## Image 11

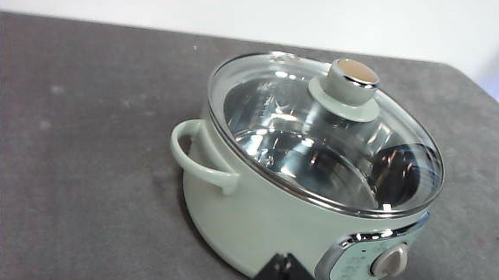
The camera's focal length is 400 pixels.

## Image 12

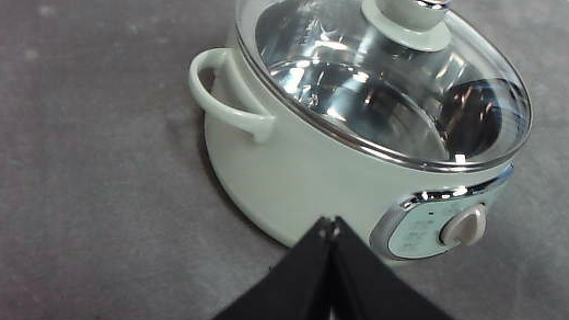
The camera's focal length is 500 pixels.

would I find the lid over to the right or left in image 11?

Right.

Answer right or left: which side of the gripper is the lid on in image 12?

Right.

